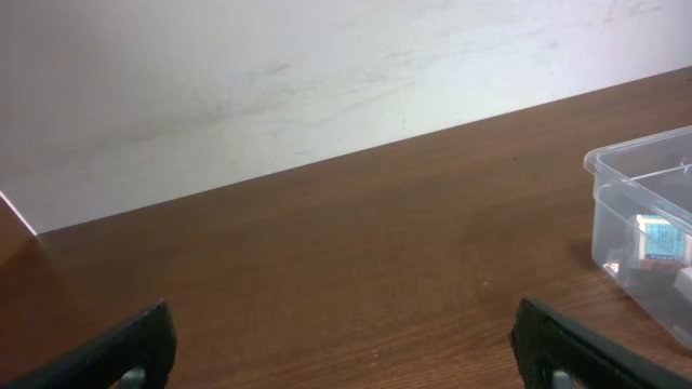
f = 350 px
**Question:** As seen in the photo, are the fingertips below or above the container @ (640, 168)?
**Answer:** Below.

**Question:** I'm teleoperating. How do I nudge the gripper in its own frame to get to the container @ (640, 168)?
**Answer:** 0.234 metres right, 0.030 metres down, 0.187 metres forward.

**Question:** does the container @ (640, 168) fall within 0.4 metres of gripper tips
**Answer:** Yep.

